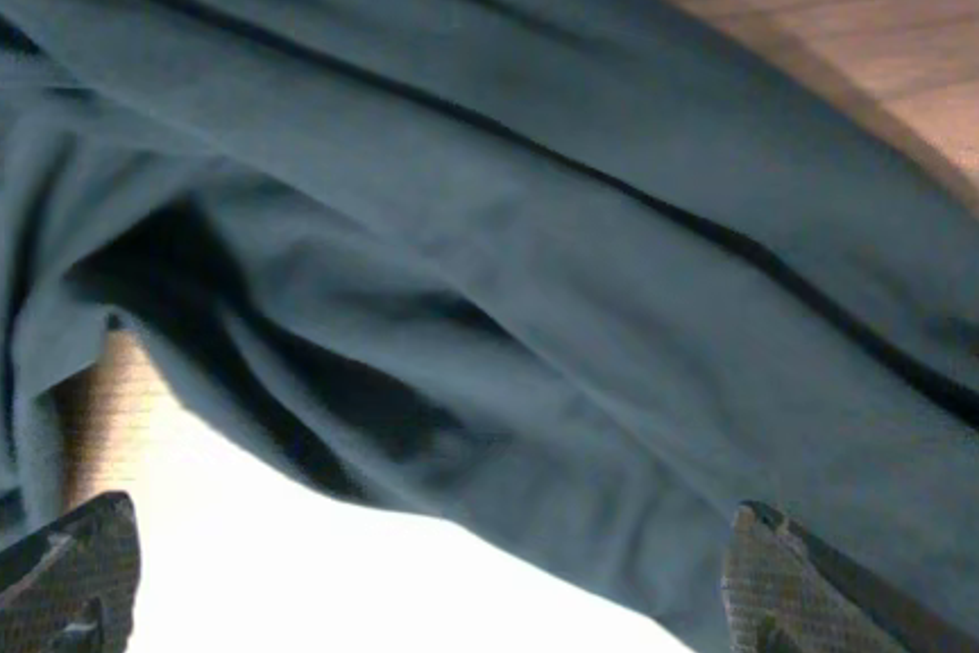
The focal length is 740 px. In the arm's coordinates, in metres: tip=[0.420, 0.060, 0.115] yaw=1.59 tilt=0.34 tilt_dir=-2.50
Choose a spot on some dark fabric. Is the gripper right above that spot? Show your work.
Dark fabric: at (282, 121)
Spot straight below the gripper: (520, 341)
Offset right in the picture ≈ -0.071 m
Offset up in the picture ≈ 0.063 m
Picture right, in the arm's axes = (cos(yaw), sin(yaw)) = (cos(1.59), sin(1.59)) = (-0.019, 1.000)
Picture up, in the arm's axes = (-sin(yaw), cos(yaw)) = (-1.000, -0.019)
Move = offset right × picture right + offset up × picture up = -0.071 × (-0.019, 1.000) + 0.063 × (-1.000, -0.019) = (-0.062, -0.072) m
New position = tip + move = (0.420, 0.060) + (-0.062, -0.072) = (0.358, -0.012) m
Length of the move = √((-0.062)² + (-0.072)²) = 0.095 m
Lined up (within 0.02 m)? 0.095 ≥ 0.02, so no
